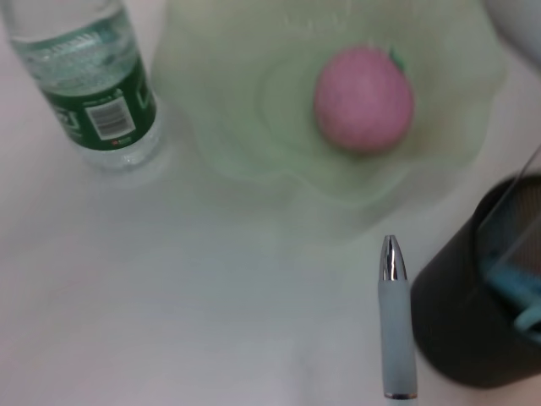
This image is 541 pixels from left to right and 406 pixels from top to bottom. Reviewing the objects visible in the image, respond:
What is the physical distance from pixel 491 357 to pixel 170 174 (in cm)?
21.9

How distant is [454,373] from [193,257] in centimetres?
16.4

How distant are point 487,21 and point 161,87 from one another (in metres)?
0.210

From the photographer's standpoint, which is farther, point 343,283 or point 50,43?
point 343,283

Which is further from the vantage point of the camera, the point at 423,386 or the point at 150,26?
the point at 150,26

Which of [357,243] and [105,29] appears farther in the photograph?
[357,243]

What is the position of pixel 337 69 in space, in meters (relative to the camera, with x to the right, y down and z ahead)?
(0.038, -0.083, 0.318)

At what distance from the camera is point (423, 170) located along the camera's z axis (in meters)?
0.350

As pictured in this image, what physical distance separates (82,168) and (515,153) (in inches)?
11.62

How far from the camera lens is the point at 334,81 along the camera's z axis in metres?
0.317

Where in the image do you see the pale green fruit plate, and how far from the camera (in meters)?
[229,127], 0.340 meters

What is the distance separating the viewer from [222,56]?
0.362 m

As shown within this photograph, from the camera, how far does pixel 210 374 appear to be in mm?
288

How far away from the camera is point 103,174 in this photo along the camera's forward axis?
0.341 meters

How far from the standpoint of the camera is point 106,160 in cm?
32.8

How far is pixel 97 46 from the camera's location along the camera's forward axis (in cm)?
25.2

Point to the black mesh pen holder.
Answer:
(473,331)

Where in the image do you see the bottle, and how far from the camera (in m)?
(94,85), 0.265 m

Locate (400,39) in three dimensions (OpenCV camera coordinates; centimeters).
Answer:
(9.0, -11.9, 37.4)

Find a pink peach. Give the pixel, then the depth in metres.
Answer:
(363, 96), 0.307 metres

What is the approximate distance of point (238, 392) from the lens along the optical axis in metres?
0.284

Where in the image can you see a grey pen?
(396, 321)
